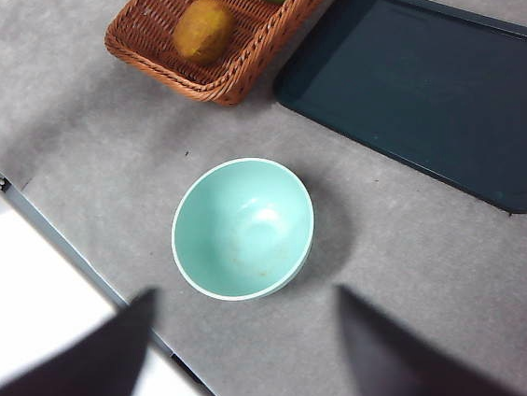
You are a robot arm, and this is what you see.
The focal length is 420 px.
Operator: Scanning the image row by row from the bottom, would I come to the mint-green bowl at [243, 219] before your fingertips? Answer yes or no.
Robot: No
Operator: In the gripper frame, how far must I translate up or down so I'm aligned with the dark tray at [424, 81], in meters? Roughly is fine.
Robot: up: 0.03
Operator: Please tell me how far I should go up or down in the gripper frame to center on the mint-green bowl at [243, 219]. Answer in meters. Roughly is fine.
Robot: down: 0.09
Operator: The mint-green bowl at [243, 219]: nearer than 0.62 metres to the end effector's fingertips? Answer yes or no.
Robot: Yes
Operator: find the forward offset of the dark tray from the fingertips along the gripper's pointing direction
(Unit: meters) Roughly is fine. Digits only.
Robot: 0.30
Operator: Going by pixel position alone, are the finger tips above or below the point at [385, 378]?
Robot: Above
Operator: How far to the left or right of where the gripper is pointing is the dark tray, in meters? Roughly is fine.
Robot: right: 0.17
